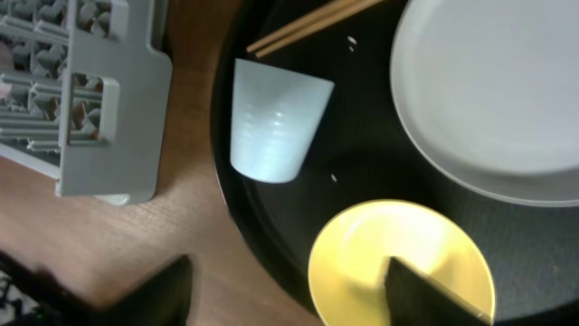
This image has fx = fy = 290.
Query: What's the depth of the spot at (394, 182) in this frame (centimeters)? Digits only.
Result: 24.0
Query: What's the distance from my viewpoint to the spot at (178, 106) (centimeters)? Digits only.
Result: 32.2
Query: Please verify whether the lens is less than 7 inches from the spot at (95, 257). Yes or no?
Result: No.
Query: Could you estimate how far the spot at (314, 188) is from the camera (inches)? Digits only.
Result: 10.5
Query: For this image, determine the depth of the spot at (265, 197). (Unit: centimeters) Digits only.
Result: 28.7
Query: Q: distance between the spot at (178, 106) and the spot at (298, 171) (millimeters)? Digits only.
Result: 156
